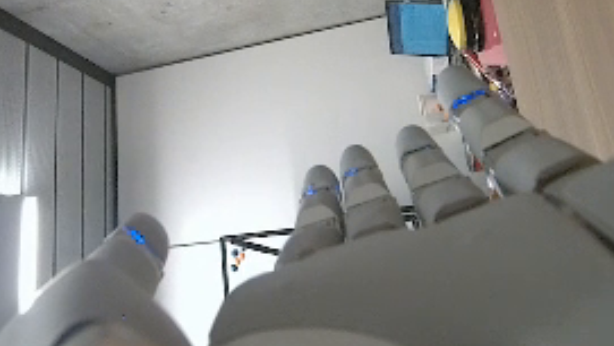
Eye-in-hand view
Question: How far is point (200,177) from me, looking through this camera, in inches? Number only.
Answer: 95.6

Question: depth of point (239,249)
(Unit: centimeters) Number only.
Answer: 209.7

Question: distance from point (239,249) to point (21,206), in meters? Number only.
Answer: 0.853

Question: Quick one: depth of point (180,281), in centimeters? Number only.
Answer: 234.0

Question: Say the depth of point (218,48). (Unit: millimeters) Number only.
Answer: 2488

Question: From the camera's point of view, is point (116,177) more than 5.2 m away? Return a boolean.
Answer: False

